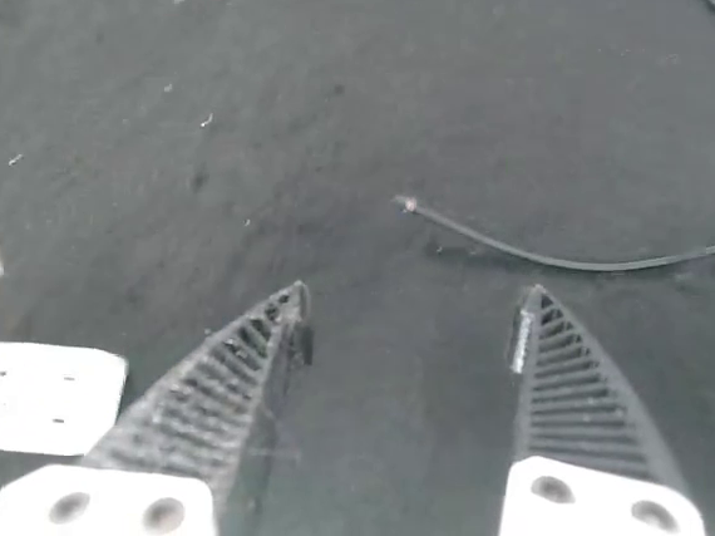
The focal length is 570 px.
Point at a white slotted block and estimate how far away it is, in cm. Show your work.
Position in the image: (39, 397)
Edges: (37, 454), (47, 344)
Apparent size = sqrt((47 - 37)**2 + (454 - 344)**2) = 110 px
Actual size ~ 3.3 cm
Distance from the camera = focal length * actual size / apparent size = 570 * 3.3 / 110 = 17.1 cm
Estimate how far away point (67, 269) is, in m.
0.203
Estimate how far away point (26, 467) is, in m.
0.181
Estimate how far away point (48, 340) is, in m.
0.195
